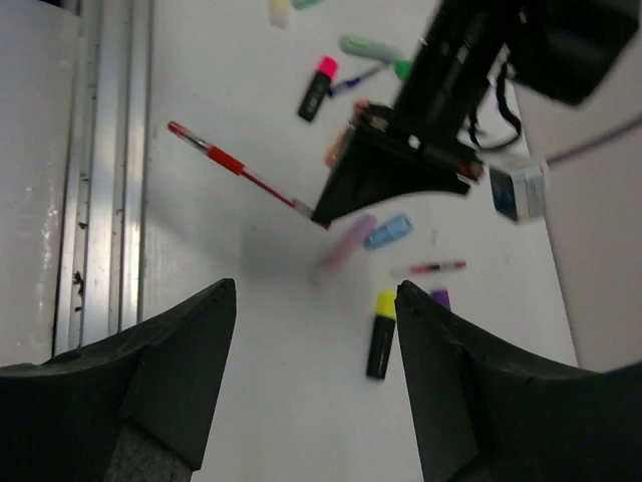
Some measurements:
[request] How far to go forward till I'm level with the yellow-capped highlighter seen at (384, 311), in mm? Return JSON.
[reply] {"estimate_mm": 156}
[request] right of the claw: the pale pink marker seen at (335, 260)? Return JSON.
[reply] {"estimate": true}
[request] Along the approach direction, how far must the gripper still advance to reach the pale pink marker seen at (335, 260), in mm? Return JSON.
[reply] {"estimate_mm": 199}
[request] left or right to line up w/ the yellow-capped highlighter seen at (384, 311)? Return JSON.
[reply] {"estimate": "right"}
